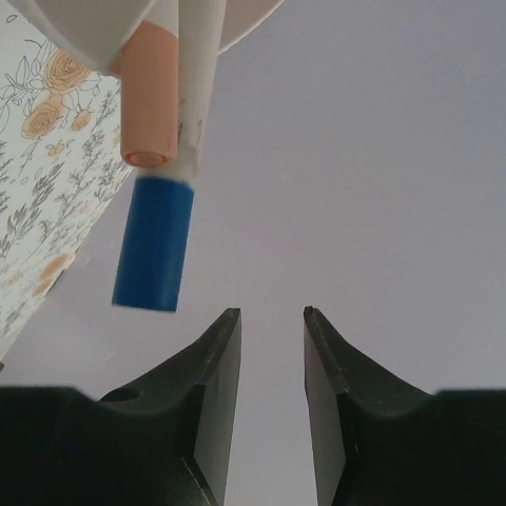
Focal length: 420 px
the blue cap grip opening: 1.4 centimetres
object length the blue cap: 3.0 centimetres
